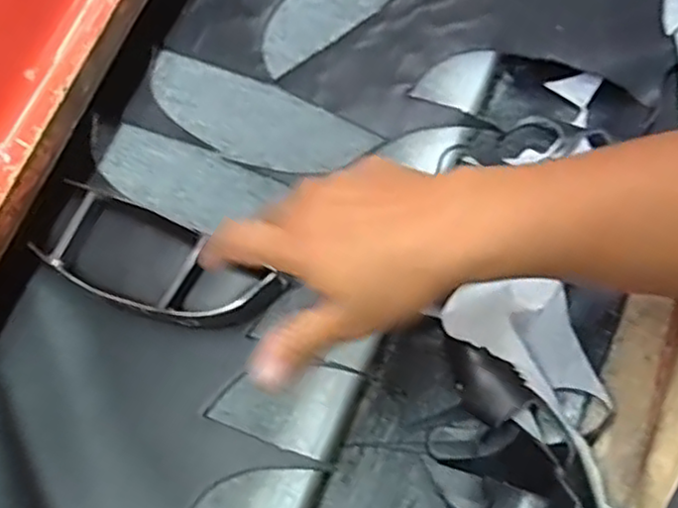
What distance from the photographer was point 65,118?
0.468 metres

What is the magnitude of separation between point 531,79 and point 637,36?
8.1 cm

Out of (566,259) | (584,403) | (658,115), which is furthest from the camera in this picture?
(658,115)

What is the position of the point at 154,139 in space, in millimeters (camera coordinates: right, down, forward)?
(-130, -81, 525)

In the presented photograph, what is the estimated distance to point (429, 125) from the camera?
0.500m

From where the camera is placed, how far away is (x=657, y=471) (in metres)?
0.394

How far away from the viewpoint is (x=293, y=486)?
0.429 m

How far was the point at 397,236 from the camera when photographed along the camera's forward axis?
329mm

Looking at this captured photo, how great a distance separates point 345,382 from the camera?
44.5cm

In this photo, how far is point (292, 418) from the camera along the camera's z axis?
17.53 inches

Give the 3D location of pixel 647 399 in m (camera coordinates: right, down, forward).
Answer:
(0.200, 0.094, 0.435)

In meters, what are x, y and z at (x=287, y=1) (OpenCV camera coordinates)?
(-0.037, -0.190, 0.552)

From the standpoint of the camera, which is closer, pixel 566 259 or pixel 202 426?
pixel 566 259

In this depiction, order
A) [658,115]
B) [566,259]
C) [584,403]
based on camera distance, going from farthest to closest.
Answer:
[658,115] > [584,403] > [566,259]

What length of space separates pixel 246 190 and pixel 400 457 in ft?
0.697

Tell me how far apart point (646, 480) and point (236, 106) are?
0.375 m

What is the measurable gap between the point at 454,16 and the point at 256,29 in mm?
147

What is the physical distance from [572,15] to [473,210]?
0.881 ft

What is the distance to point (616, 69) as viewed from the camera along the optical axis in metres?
0.507

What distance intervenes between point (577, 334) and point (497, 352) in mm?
58

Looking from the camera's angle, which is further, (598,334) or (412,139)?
(412,139)

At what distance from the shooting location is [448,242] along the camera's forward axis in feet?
1.052
